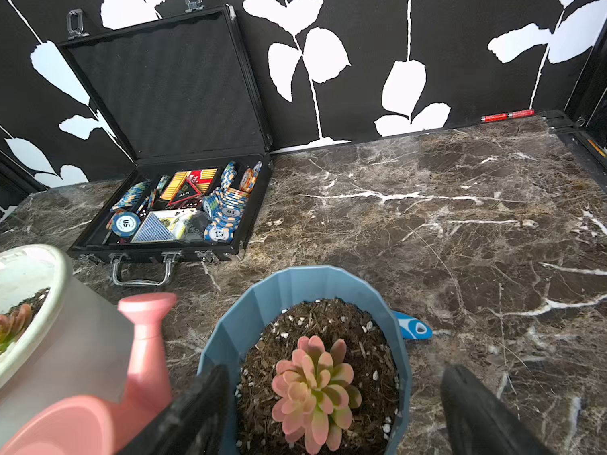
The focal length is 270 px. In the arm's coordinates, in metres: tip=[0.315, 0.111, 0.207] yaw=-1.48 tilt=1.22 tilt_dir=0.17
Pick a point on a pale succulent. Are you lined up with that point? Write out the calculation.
Pale succulent: at (312, 380)
Where the gripper would land if lowered straight down: (367, 428)
Error right in the image ≈ -0.033 m
Error up in the image ≈ 0.023 m
Image right, in the arm's axes = (cos(yaw), sin(yaw)) = (cos(-1.48), sin(-1.48)) = (0.091, -0.996)
Image up, in the arm's axes = (-sin(yaw), cos(yaw)) = (0.996, 0.091)
Move = error right × image right + error up × image up = -0.033 × (0.091, -0.996) + 0.023 × (0.996, 0.091) = (0.020, 0.035) m
New position = tip + move = (0.315, 0.111) + (0.020, 0.035) = (0.335, 0.146) m
Distance to move = √(0.020² + 0.035²) = 0.040 m
Lined up (within 0.02 m)? 0.040 ≥ 0.02, so no
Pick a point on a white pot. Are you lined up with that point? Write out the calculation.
White pot: at (68, 357)
Where the gripper would land if lowered straight down: (367, 428)
Error right in the image ≈ -0.251 m
Error up in the image ≈ 0.050 m
Image right, in the arm's axes = (cos(yaw), sin(yaw)) = (cos(-1.48), sin(-1.48)) = (0.091, -0.996)
Image up, in the arm's axes = (-sin(yaw), cos(yaw)) = (0.996, 0.091)
Move = error right × image right + error up × image up = -0.251 × (0.091, -0.996) + 0.050 × (0.996, 0.091) = (0.027, 0.255) m
New position = tip + move = (0.315, 0.111) + (0.027, 0.255) = (0.342, 0.366) m
Distance to move = √(0.027² + 0.255²) = 0.256 m
Lined up (within 0.02 m)? 0.256 ≥ 0.02, so no
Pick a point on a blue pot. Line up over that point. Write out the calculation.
Blue pot: at (291, 286)
Where the gripper would land if lowered straight down: (367, 428)
Error right in the image ≈ -0.053 m
Error up in the image ≈ 0.087 m
Image right, in the arm's axes = (cos(yaw), sin(yaw)) = (cos(-1.48), sin(-1.48)) = (0.091, -0.996)
Image up, in the arm's axes = (-sin(yaw), cos(yaw)) = (0.996, 0.091)
Move = error right × image right + error up × image up = -0.053 × (0.091, -0.996) + 0.087 × (0.996, 0.091) = (0.082, 0.061) m
New position = tip + move = (0.315, 0.111) + (0.082, 0.061) = (0.397, 0.172) m
Distance to move = √(0.082² + 0.061²) = 0.102 m
Lined up before moving (within 0.02 m)? 0.102 ≥ 0.02, so no
